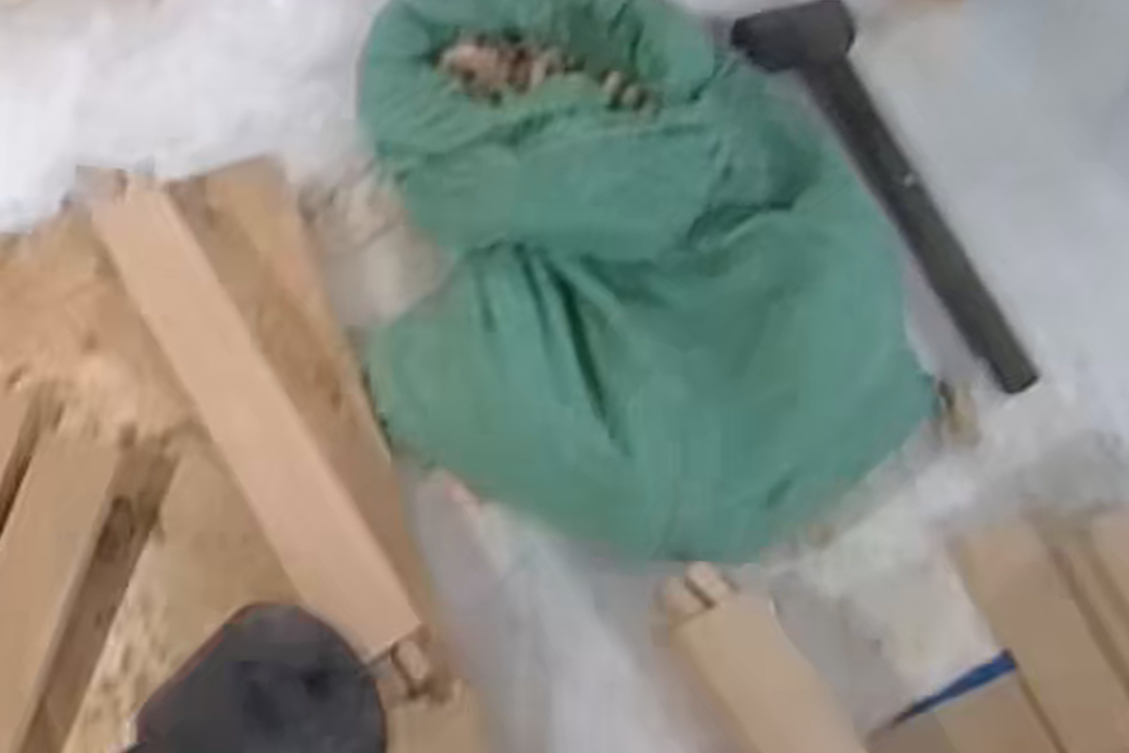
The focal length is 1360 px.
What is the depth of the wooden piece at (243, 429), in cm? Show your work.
Edge pixels: (120, 172), (426, 696)
Actual size: about 36.7 cm
Size in the image = sqrt((426 - 120)^2 + (696 - 172)^2) = 607 px
Depth = focal length * actual size / size in the image = 1360 * 36.7 / 607 = 82.2 cm
